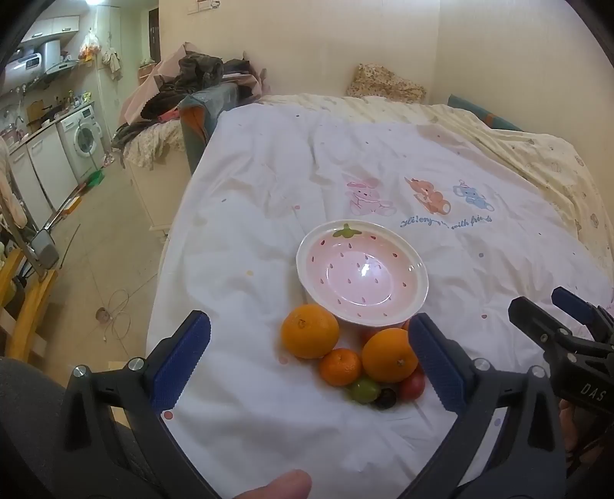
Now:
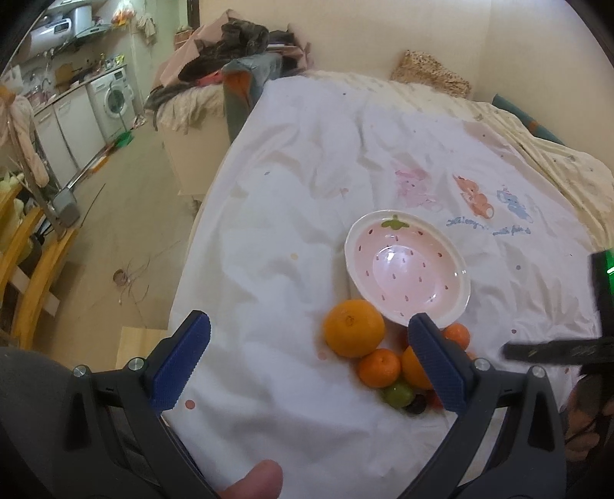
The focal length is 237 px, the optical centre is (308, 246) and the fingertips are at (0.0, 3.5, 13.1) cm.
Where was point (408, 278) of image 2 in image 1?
[363, 280]
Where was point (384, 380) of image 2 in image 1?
[346, 377]
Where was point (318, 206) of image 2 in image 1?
[272, 225]
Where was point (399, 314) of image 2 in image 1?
[356, 315]
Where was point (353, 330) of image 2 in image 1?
[305, 332]
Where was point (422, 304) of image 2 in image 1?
[380, 303]
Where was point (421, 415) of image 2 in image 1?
[393, 408]
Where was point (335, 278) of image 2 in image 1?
[291, 289]
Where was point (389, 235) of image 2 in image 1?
[341, 243]
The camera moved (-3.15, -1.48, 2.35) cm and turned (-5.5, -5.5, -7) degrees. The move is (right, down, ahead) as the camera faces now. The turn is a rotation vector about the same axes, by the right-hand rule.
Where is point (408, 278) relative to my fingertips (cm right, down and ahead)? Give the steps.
Same point in image 1: (363, 280)
Lens distortion: too large to triangulate
Estimated depth ≈ 31.5 cm
Right of the camera ≈ 14.3 cm
Down from the camera ≈ 4.5 cm
Offset = (right, down, depth) - fingertips = (14.3, 4.5, 31.5) - (0.0, 3.5, 13.1) = (14.3, 1.0, 18.4) cm
Would closing now pinch that exact spot? no
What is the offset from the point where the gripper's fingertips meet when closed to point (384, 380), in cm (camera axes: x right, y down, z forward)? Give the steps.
Same point in image 1: (346, 377)
Lens distortion: too large to triangulate
Estimated depth ≈ 20.0 cm
Right of the camera ≈ 7.6 cm
Down from the camera ≈ 13.4 cm
Offset = (right, down, depth) - fingertips = (7.6, 13.4, 20.0) - (0.0, 3.5, 13.1) = (7.6, 9.9, 6.9) cm
Would closing now pinch that exact spot? no
